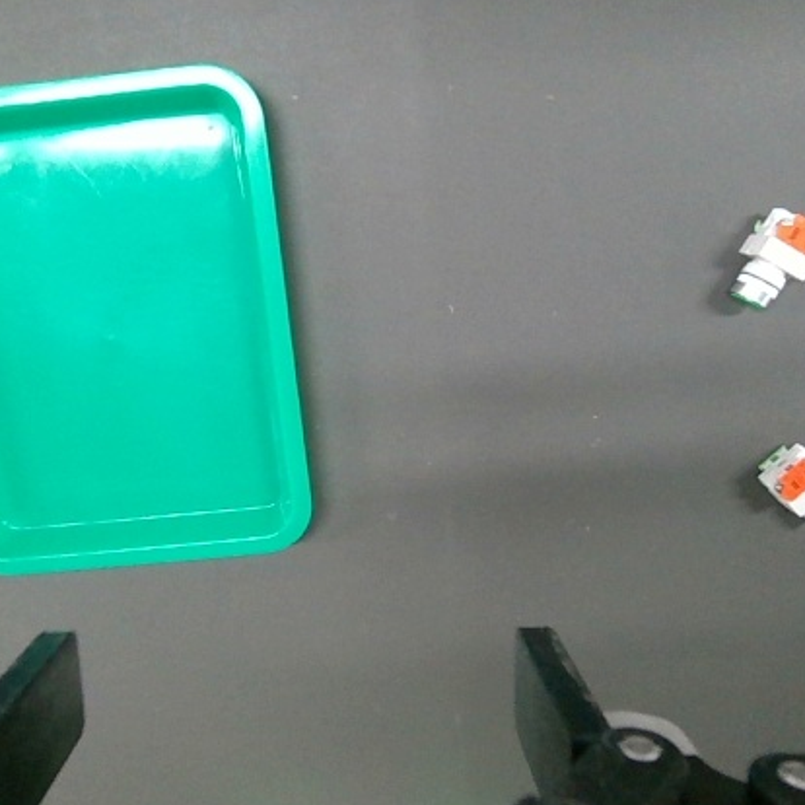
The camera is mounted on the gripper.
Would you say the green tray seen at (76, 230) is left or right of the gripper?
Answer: left
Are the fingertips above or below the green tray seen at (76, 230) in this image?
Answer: below
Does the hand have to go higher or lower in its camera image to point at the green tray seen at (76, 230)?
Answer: up
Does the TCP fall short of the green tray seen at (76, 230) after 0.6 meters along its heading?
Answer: nope
